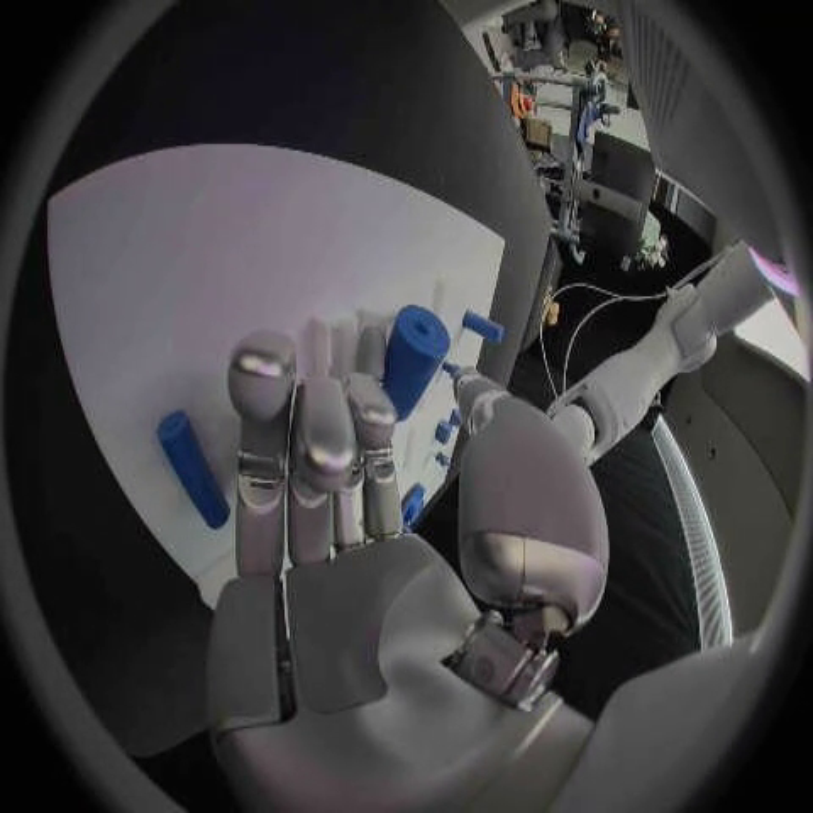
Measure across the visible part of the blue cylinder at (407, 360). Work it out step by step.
Actual span ≈ 3.0 cm
Opposite edges: (387, 348), (432, 376)
Apparent span = √((432 − 387)² + (376 − 348)²) = 53 px
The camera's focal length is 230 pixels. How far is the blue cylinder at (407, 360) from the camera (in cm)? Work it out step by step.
Distance from the camera = focal length × actual span ÷ apparent span = 230 × 3.0 ÷ 53 = 13.0 cm
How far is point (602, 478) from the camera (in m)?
1.319
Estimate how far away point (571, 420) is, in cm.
29.0
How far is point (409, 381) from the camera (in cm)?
14.3
